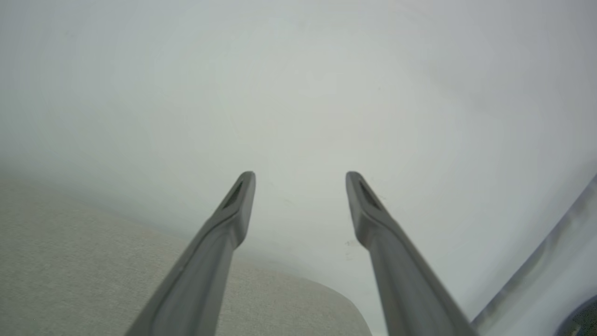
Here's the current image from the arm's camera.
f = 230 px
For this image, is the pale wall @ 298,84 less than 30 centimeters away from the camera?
Nope.
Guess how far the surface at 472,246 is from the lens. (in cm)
~58.3 centimeters.
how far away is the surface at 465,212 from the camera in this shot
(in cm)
~55.7 centimeters.
